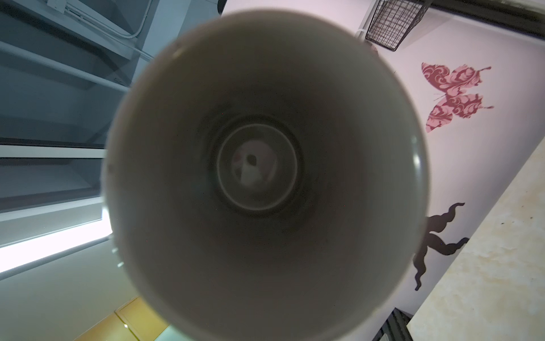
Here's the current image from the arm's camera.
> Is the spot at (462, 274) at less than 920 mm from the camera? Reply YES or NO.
YES.
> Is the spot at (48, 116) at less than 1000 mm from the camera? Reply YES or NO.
NO.
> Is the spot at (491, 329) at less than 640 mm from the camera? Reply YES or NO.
YES.
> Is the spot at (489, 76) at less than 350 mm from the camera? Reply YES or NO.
NO.
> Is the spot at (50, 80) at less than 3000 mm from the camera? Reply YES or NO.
YES.
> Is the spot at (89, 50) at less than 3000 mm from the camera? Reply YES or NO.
YES.
